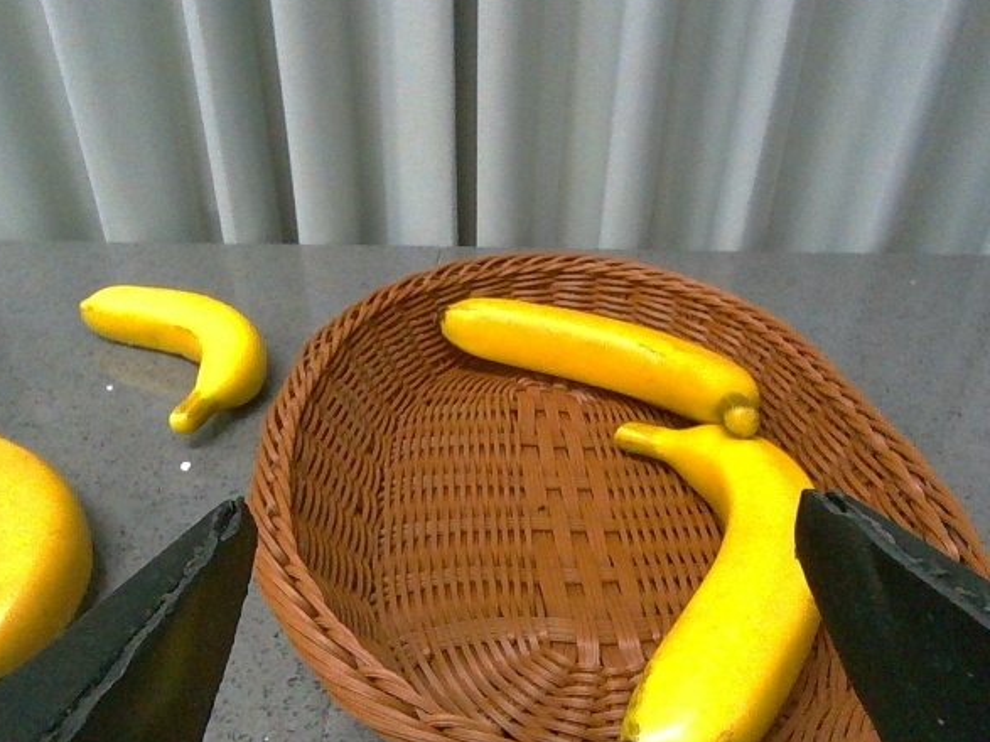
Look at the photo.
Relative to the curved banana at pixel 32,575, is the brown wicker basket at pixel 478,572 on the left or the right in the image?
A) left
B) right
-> B)
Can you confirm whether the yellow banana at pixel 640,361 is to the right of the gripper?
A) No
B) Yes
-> B)
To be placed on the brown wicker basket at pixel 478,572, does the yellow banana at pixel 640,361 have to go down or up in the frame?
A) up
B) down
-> B)
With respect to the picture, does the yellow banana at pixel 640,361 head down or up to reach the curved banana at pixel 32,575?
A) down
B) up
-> A)
